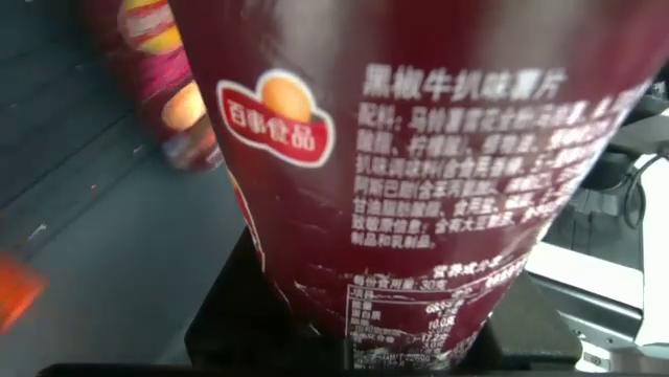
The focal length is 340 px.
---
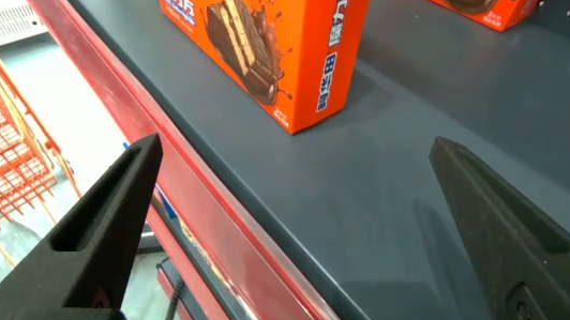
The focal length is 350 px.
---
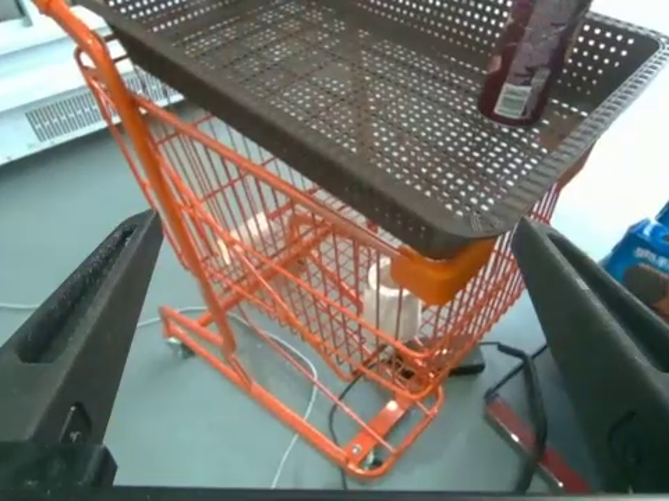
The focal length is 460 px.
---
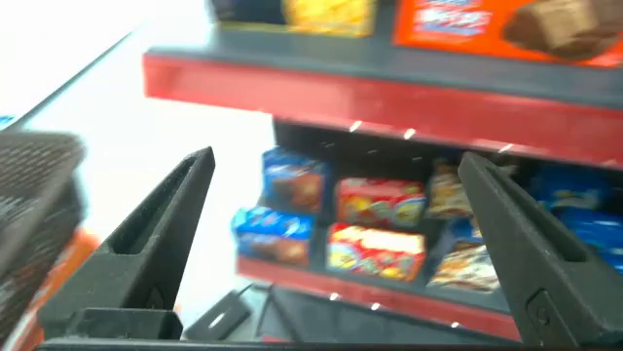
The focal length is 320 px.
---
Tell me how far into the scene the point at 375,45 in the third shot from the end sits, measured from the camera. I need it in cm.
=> The camera is 28cm from the point at 375,45 in the third shot from the end.
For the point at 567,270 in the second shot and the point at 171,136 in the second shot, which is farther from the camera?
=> The point at 171,136 in the second shot is the more distant one.
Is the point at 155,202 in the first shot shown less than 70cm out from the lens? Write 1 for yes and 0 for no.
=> 1
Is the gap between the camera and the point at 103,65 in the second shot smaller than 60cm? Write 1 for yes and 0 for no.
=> 1
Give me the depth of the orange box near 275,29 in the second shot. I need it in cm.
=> Close to 18cm.
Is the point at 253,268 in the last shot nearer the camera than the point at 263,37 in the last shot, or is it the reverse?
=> The point at 263,37 in the last shot, it seems.
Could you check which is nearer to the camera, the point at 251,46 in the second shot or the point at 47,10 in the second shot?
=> The point at 251,46 in the second shot is closer to the camera.
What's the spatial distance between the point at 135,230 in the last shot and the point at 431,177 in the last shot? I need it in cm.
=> Close to 52cm.
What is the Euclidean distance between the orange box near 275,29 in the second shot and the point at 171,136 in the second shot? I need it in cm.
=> Somewhere around 9cm.
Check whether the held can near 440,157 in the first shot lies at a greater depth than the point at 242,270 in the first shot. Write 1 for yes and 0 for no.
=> 0
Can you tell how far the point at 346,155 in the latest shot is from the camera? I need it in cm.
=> 59cm from the camera.
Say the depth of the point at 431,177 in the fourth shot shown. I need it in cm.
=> The depth is 54cm.
